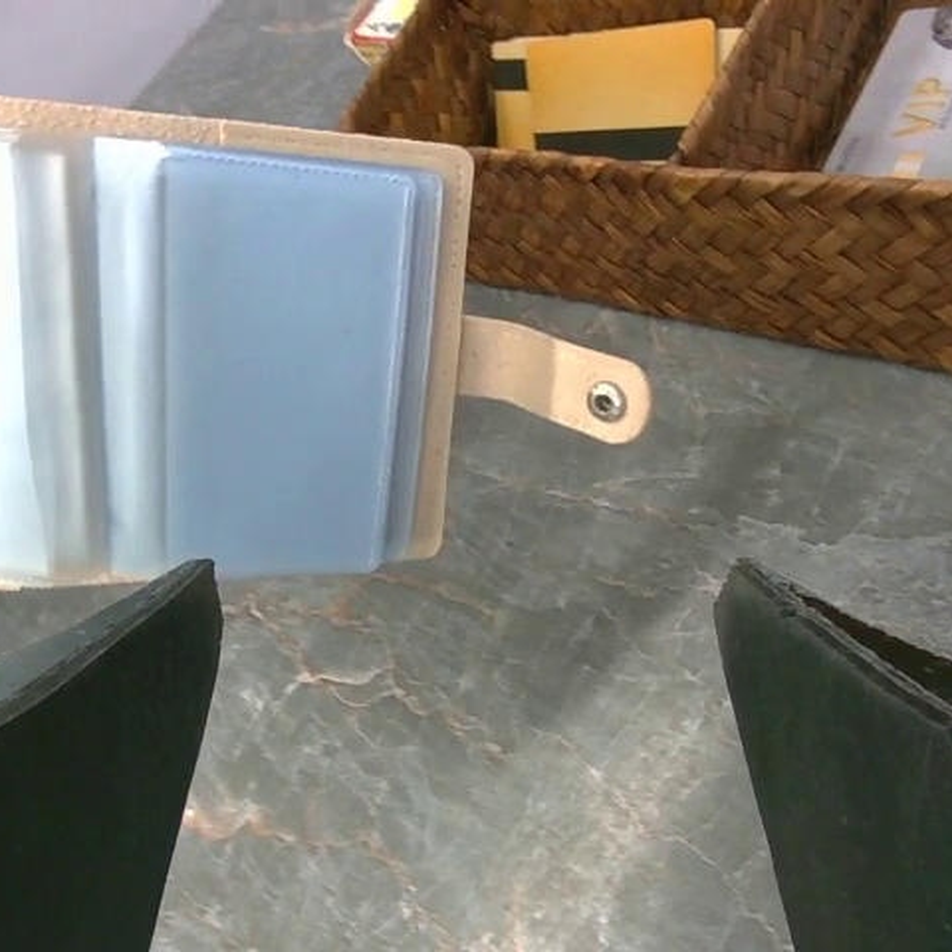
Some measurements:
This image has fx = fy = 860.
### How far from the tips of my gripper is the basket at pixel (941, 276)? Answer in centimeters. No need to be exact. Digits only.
16

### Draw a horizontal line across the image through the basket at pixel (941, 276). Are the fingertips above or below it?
below

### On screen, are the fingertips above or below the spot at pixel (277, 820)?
above

